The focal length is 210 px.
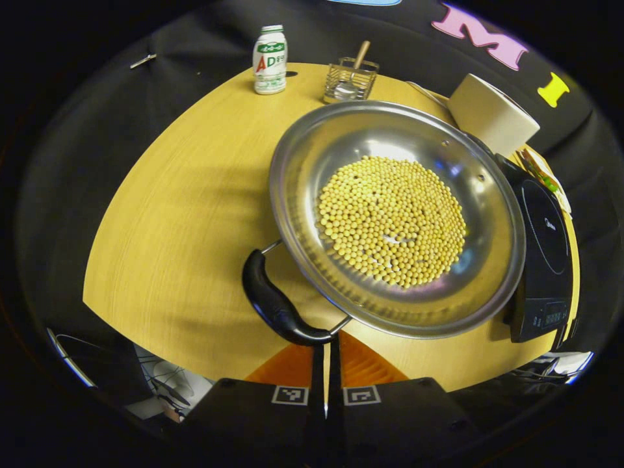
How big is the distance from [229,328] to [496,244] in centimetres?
29.5

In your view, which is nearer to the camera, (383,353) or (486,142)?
(383,353)

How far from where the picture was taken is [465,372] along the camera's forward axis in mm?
143

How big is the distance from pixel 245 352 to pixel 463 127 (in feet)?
1.847

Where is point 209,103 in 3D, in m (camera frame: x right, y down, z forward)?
(-0.209, -0.294, 0.300)

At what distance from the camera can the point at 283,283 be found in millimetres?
181

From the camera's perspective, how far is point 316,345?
0.107 m

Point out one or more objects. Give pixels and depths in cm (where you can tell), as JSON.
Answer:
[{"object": "white toaster", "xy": [492, 112]}, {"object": "wooden table", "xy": [171, 214], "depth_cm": 19.9}, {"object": "small drink bottle", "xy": [270, 51]}, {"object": "wire basket", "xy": [351, 78]}, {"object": "black induction cooktop", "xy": [541, 240]}, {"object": "wide steel pot", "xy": [359, 130]}]

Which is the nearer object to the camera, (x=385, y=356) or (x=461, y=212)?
(x=385, y=356)

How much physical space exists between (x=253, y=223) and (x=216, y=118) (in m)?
0.246

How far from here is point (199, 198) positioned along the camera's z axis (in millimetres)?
210

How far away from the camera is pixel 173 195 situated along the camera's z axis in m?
0.209

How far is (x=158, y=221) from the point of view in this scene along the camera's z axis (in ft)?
0.634

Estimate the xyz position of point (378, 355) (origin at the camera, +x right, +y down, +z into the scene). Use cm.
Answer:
(3.6, 7.7, 9.3)

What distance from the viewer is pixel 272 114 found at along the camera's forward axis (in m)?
0.285

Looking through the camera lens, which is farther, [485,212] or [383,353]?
[485,212]

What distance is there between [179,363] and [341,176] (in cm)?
27.9

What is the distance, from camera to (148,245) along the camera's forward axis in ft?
0.593
